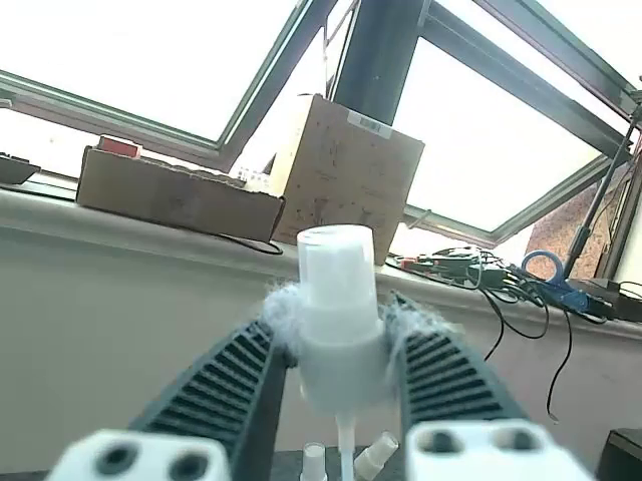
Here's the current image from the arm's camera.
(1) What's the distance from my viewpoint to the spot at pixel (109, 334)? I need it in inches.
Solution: It's 17.7in away.
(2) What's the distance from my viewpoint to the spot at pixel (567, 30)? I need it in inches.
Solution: It's 37.7in away.
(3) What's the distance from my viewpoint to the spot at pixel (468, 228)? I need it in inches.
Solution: It's 59.8in away.
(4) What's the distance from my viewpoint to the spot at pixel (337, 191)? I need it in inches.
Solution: It's 23.3in away.
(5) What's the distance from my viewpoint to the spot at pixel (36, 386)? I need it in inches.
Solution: It's 16.6in away.
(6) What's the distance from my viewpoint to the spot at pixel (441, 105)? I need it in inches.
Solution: It's 41.7in away.
